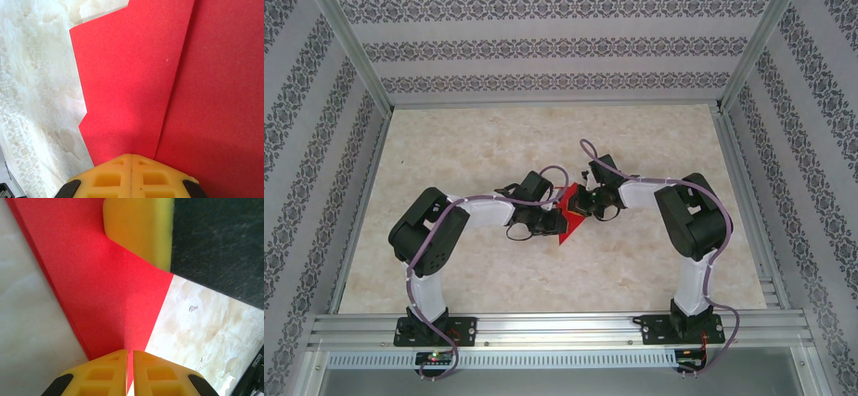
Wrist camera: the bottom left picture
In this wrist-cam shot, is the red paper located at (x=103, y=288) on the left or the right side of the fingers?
Left
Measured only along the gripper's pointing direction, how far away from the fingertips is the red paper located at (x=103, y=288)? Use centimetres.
~0.6 cm
